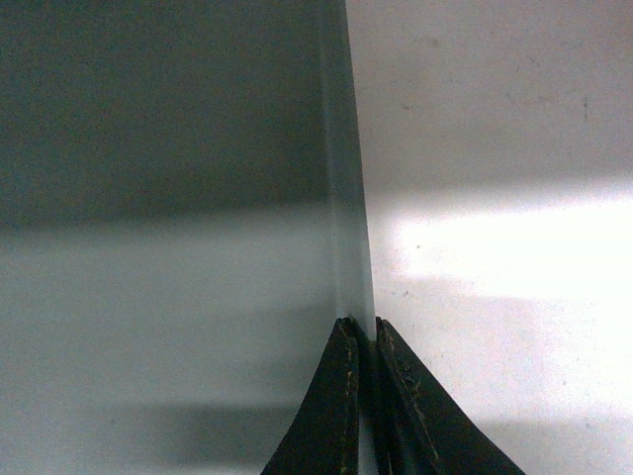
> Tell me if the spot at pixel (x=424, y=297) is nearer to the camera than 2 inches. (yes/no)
no
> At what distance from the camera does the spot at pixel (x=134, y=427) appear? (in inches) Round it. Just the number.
4
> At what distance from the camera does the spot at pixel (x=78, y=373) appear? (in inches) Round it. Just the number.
5
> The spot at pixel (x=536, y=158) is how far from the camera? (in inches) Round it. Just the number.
4
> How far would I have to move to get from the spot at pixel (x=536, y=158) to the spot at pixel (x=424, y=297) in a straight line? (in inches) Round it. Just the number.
2
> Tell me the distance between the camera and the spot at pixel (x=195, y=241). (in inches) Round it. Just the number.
5
